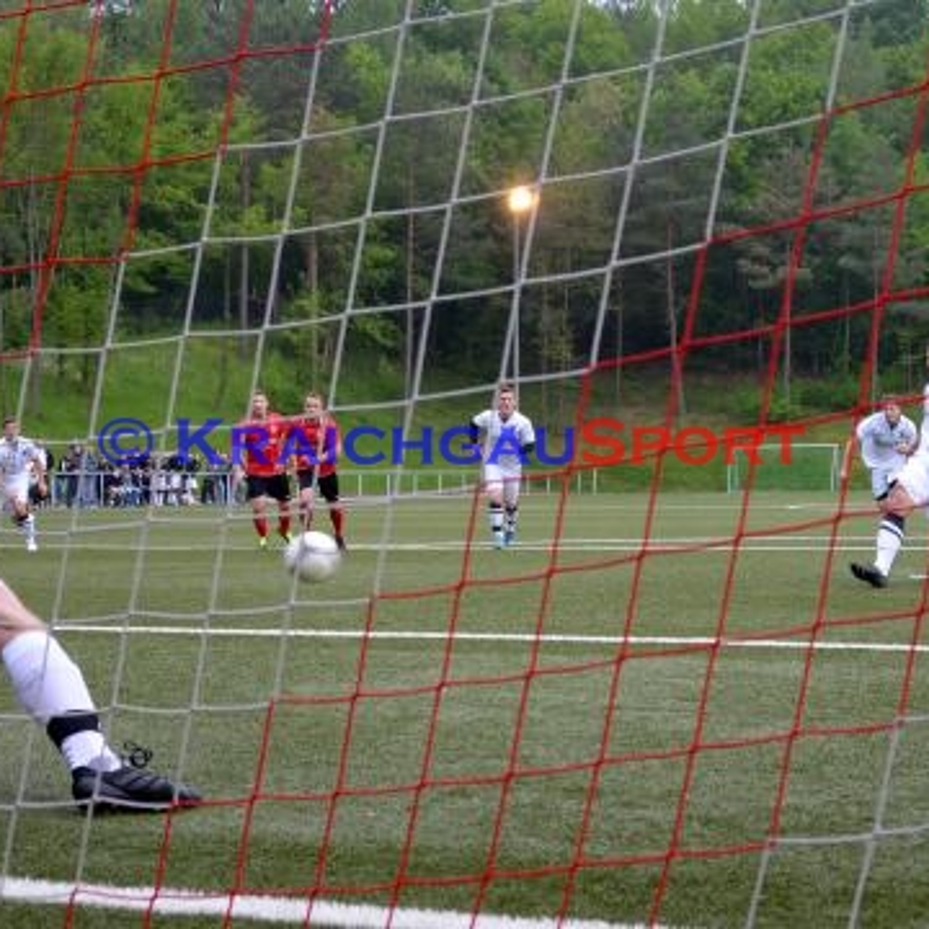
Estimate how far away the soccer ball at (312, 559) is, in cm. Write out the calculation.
Edges: (283, 556), (341, 556)
True span ~ 27.2 cm
Apparent span = 341 - 283 = 58 px
Focal length ~ 1630 px
Distance = focal length * true span / apparent span = 1630 * 27.2 / 58 = 764.4 cm
